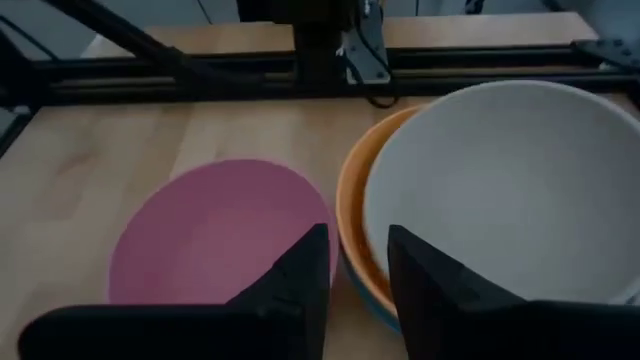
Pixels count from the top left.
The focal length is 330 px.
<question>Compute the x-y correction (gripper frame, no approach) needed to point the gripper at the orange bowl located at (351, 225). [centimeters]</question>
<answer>0.7 centimeters right, then 4.1 centimeters down.</answer>
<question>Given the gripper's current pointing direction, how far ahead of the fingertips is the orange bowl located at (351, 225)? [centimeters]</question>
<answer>8.4 centimeters forward.</answer>
